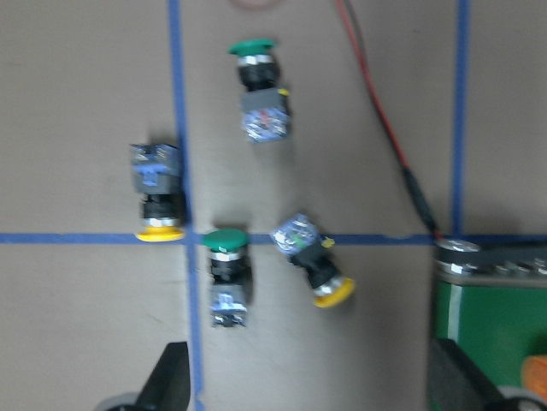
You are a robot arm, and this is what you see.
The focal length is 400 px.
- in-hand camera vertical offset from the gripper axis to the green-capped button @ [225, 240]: 1.1 centimetres up.
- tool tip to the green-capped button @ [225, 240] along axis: 17.0 centimetres.
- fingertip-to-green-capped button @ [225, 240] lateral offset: 5.6 centimetres left.
